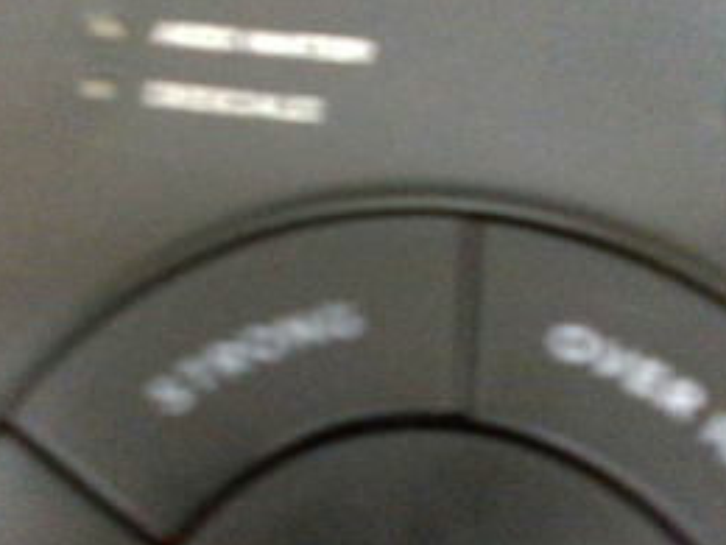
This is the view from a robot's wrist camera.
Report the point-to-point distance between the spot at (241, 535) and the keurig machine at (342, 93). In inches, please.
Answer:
1.2in.
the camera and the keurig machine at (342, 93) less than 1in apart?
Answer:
No.
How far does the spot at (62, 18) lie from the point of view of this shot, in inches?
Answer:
2.4in.
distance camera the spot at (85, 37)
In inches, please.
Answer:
2.4in.
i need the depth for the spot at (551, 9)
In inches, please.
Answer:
2.4in.
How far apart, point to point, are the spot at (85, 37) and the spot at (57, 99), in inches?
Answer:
0.2in.
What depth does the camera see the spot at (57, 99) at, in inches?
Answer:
2.4in.
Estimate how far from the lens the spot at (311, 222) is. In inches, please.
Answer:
2.2in.
